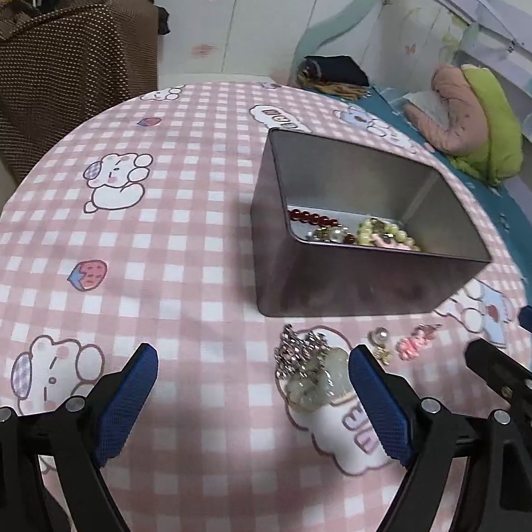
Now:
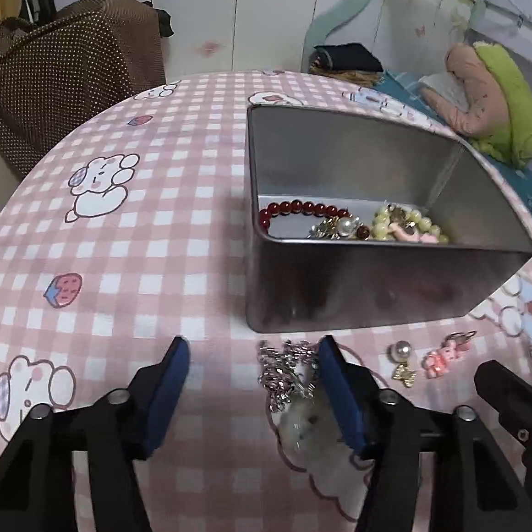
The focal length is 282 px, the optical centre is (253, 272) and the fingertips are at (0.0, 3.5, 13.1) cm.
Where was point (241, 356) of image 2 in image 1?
[254, 335]
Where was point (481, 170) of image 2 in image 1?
[451, 193]
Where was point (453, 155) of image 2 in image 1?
[429, 180]
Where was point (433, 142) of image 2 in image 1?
[414, 168]
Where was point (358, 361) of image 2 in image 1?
[345, 342]
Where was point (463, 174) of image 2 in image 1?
[436, 195]
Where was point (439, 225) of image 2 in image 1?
[412, 237]
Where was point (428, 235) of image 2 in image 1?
[403, 245]
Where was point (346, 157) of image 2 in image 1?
[341, 177]
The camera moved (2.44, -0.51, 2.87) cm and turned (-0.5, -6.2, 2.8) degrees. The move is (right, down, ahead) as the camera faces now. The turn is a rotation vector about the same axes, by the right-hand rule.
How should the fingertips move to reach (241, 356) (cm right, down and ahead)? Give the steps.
Same point in image 1: (254, 335)
Lens distortion: small
Without the rotation = (254, 335) rotated by (0.5, 6.2, -2.8) degrees = (288, 332)
Shift in x = 288 - 241 = 47 px
Pixels from centre = 288 - 253 = 35 px
Depth = (focal length * move right - pixels from centre * move ahead) / shift = (282 * 2.44 - 35 * 2.87) / 47 = (688.08 - 100.45) / 47 = 587.63 / 47 = 12.5 cm
Right of the camera: about -0.5 cm
Down from the camera: about 3.9 cm
Offset = (right, down, depth) - fingertips = (-0.5, 3.9, 12.5) - (0.0, 3.5, 13.1) = (-0.5, 0.4, -0.6) cm
Between the fingers? yes
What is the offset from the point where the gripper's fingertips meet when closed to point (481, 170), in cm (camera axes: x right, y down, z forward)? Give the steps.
Same point in image 1: (451, 193)
Lens distortion: too large to triangulate
Depth by eye: about 12.2 cm
Right of the camera: about 14.0 cm
Down from the camera: about -6.3 cm
Offset = (right, down, depth) - fingertips = (14.0, -6.3, 12.2) - (0.0, 3.5, 13.1) = (14.0, -9.8, -0.9) cm
Between the fingers? no
